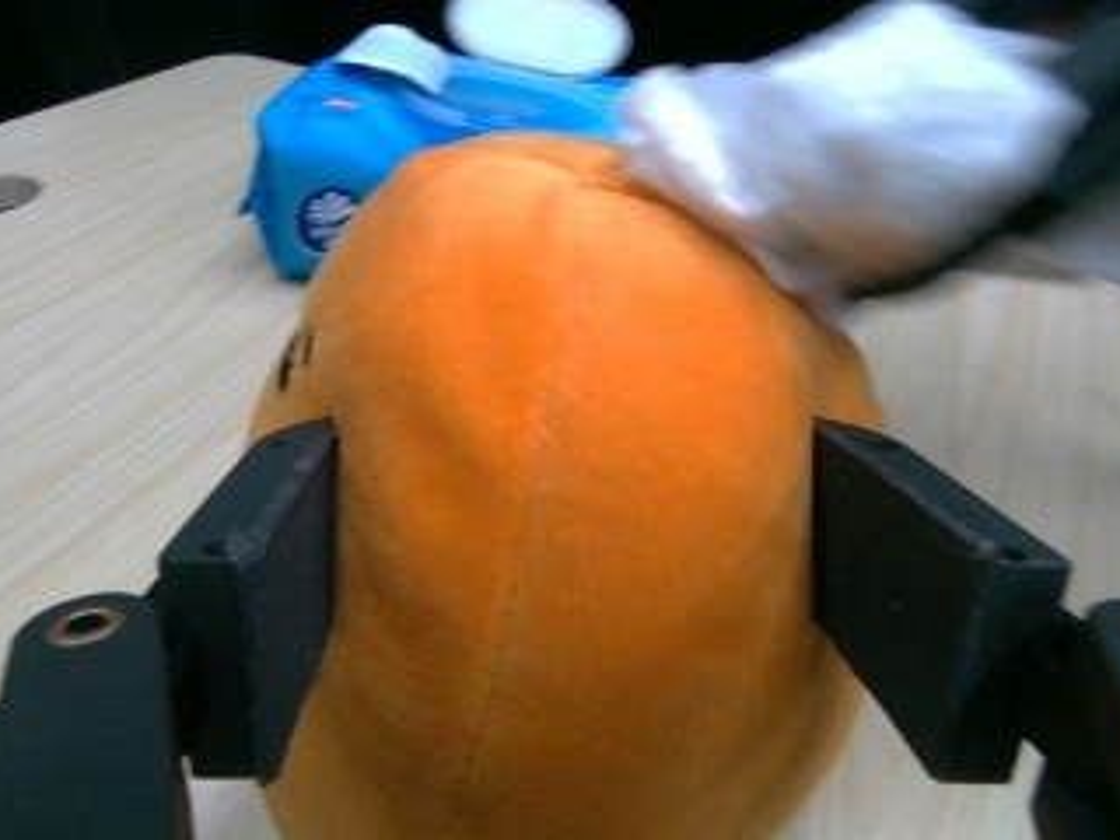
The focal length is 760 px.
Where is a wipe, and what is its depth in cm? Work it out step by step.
Location: (852, 148)
Edge pixels: (682, 204), (1068, 91)
Apparent size = √((1068 − 682)² + (204 − 91)²) = 402 px
True size ≈ 4.4 cm
Distance from the camera = focal length × true size / apparent size = 760 × 4.4 / 402 = 8.3 cm
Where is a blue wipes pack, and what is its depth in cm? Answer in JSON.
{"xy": [397, 96], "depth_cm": 30.0}
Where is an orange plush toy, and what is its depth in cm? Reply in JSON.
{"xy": [572, 379], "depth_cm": 7.9}
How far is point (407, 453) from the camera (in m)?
0.082
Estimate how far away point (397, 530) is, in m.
0.082
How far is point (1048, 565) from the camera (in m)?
0.061
